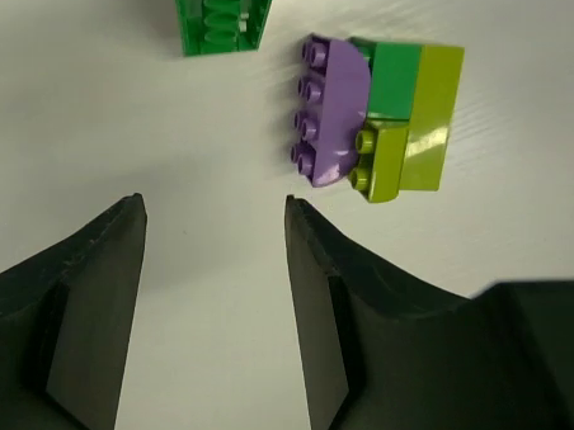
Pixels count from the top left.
If the image is given a quarter turn clockwise, would the purple brick at (334,86) end up below or above the yellow-green brick at (441,61)? Format: JSON
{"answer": "above"}
If a text caption were centered exactly between the yellow-green brick at (441,61) and the purple brick at (334,86), on which side of the caption would the yellow-green brick at (441,61) be: left or right? Format: JSON
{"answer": "right"}
